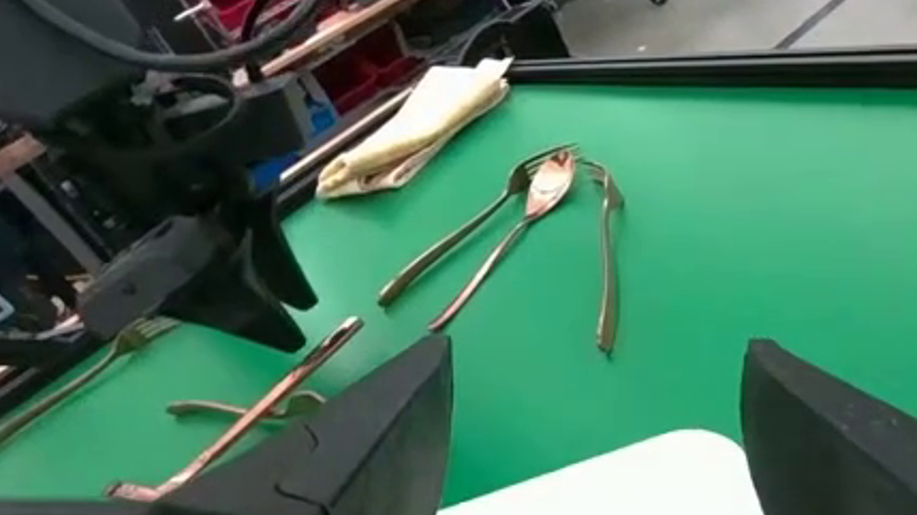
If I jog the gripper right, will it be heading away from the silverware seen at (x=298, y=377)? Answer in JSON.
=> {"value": true}
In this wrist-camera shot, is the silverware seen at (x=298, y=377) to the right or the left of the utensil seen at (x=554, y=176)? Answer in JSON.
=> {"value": "left"}
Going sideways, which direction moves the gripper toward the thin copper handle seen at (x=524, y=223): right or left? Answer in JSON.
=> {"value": "left"}
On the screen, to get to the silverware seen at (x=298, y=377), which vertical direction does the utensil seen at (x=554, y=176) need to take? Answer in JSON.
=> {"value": "down"}
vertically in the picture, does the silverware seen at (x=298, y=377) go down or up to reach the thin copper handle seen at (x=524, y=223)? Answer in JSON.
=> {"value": "up"}
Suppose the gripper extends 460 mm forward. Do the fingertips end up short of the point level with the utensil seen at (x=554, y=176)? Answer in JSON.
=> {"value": false}
